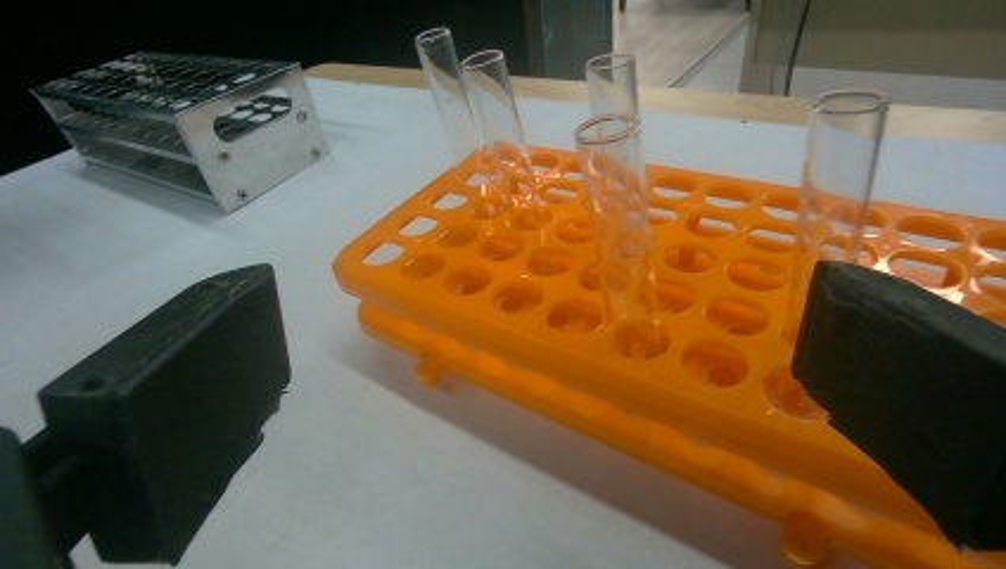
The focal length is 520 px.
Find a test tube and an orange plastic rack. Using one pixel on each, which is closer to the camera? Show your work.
Test tube: at (608, 133), depth ≈ 12.3 cm
Orange plastic rack: at (473, 280), depth ≈ 19.7 cm
Comparison: 12.3 < 19.7
Answer: test tube
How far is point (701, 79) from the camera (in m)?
2.26
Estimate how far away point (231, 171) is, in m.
0.36
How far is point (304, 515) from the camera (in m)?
0.18
